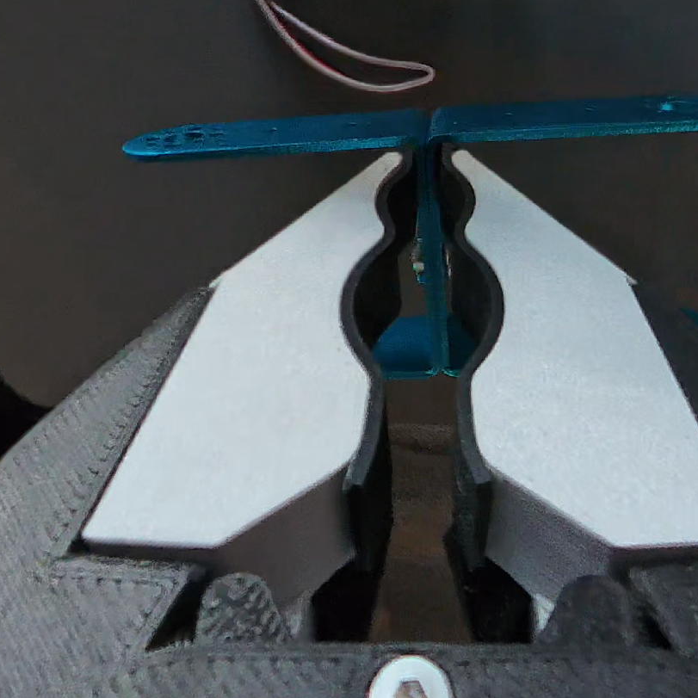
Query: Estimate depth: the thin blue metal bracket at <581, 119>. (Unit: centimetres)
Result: About 12.4 cm.
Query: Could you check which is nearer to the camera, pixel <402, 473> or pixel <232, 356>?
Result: Pixel <232, 356> is closer to the camera.
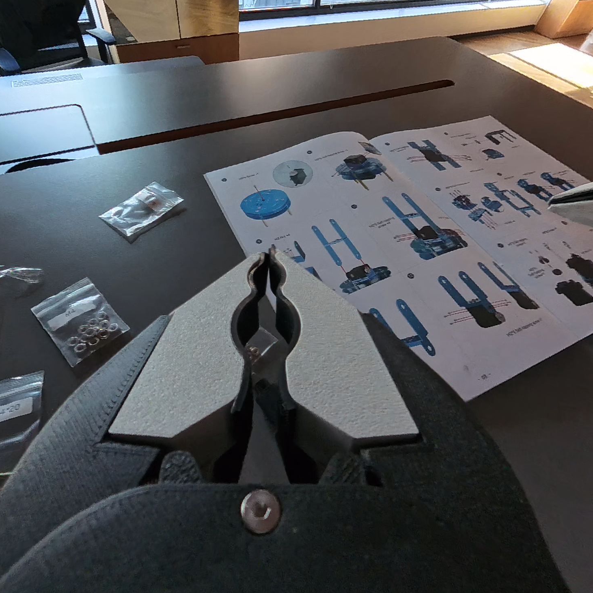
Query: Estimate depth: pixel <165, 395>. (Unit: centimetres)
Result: About 7.1 cm.
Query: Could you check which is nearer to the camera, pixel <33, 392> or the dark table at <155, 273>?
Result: Pixel <33, 392> is closer to the camera.
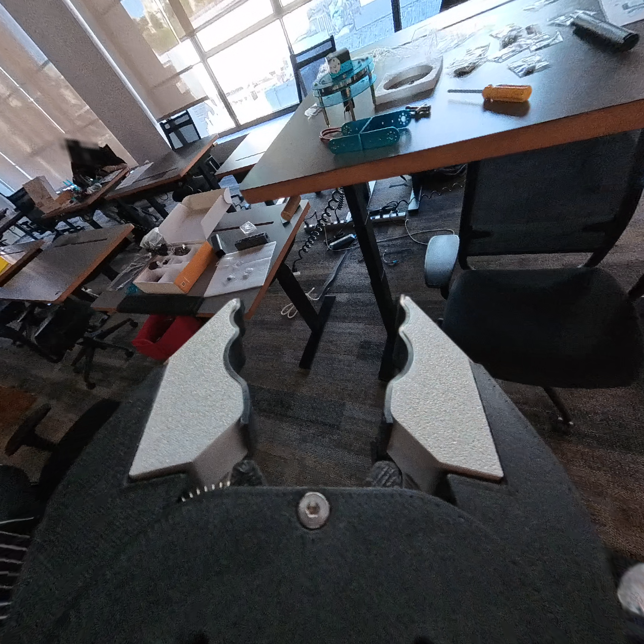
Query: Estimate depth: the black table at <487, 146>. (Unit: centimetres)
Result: About 36.0 cm.
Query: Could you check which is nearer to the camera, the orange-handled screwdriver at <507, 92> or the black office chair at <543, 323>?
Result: The orange-handled screwdriver is closer to the camera.
